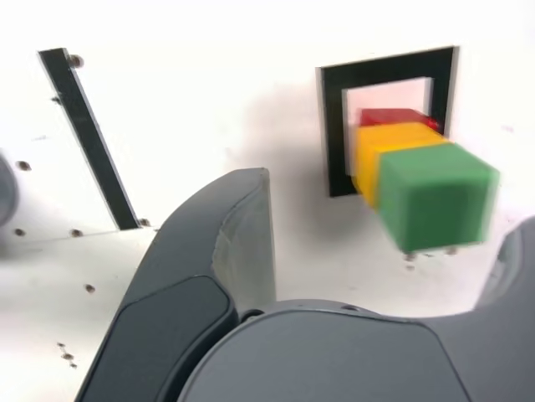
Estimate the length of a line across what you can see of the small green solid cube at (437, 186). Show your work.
Actual span ≈ 5.3 cm
Endpoints: (431, 146), (447, 246)
Span in pixels = √((447 - 431)² + (246 - 146)²) = 101 px
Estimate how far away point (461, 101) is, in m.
0.244
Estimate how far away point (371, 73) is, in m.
0.234
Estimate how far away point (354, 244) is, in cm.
30.6
